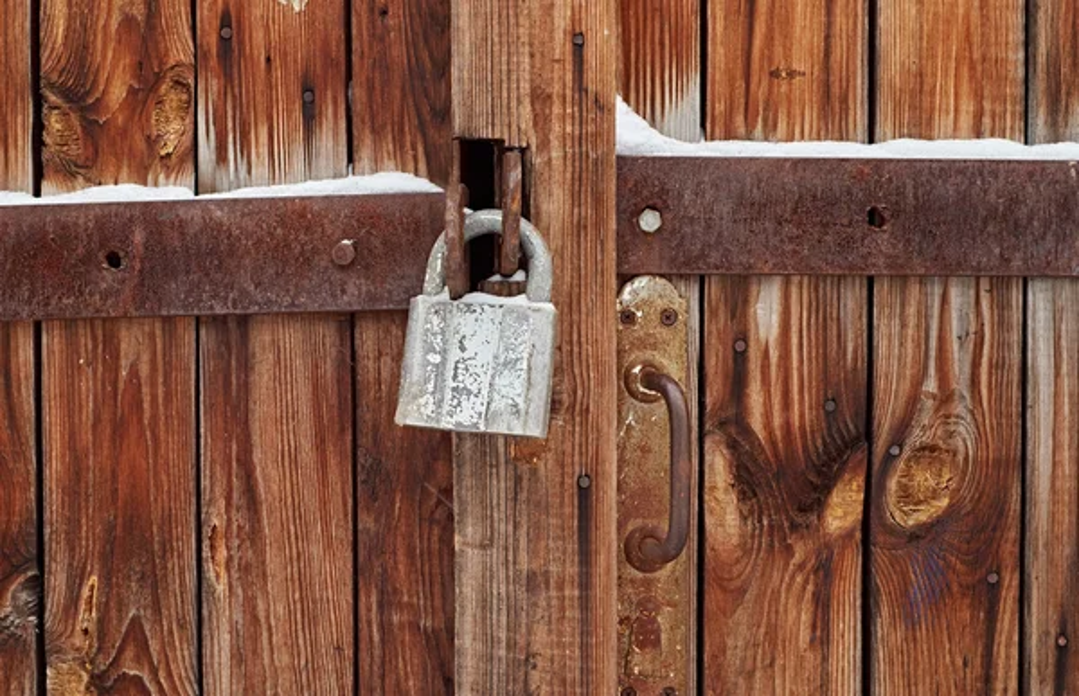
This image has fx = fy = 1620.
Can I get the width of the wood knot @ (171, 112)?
approx. 1.0 in

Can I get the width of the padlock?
approx. 3.0 in

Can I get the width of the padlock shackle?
approx. 2.5 in

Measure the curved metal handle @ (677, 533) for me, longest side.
approx. 4.5 in

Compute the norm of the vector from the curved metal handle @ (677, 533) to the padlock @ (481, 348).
approx. 6.8 in

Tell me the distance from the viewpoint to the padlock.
approx. 33.0 in

